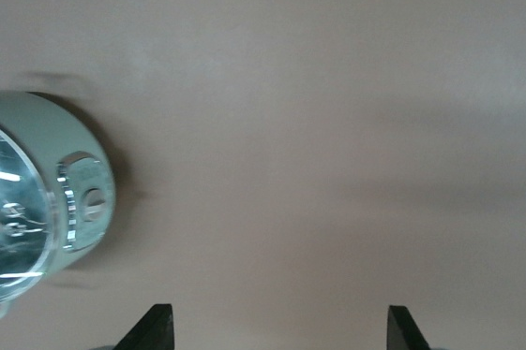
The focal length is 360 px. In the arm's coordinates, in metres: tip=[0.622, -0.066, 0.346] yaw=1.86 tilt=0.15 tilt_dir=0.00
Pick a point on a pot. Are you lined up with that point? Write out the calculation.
Pot: pixel (46, 193)
Spot straight below the gripper: (306, 174)
Error right in the picture ≈ -0.272 m
Error up in the picture ≈ 0.010 m (as if seen from straight overhead; perspective puts the point's pixel below the landing spot)
Picture right, in the arm's axes = (cos(yaw), sin(yaw)) = (cos(1.86), sin(1.86)) = (-0.285, 0.958)
Picture up, in the arm's axes = (-sin(yaw), cos(yaw)) = (-0.958, -0.285)
Move = error right × picture right + error up × picture up = -0.272 × (-0.285, 0.958) + 0.010 × (-0.958, -0.285) = (0.068, -0.263) m
New position = tip + move = (0.622, -0.066) + (0.068, -0.263) = (0.690, -0.329) m
Length of the move = √(0.068² + (-0.263)²) = 0.272 m
Lined up (within 0.02 m)? 0.272 ≥ 0.02, so no
